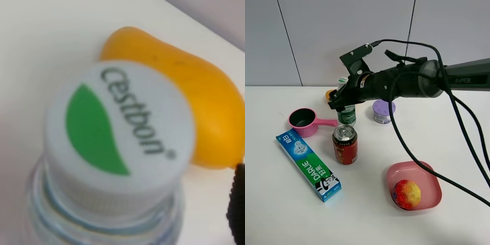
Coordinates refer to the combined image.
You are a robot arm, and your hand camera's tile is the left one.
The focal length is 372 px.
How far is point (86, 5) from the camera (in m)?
0.345
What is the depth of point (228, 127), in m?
0.230
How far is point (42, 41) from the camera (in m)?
0.320
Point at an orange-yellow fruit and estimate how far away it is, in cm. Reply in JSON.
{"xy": [201, 105], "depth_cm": 23.2}
